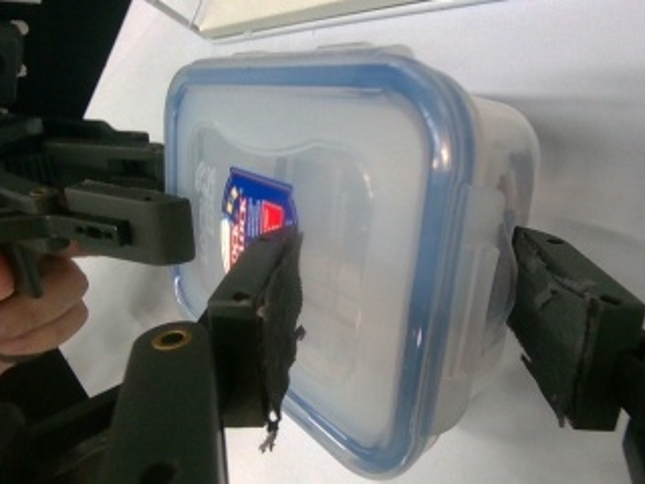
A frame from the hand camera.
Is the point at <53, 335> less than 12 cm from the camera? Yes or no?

no

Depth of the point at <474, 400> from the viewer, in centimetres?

around 12.8 cm

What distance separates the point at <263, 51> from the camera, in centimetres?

around 27.2 cm

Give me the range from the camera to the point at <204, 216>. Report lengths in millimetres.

around 144 mm

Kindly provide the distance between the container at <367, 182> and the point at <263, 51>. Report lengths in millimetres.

around 226 mm

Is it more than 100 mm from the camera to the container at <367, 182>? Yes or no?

no

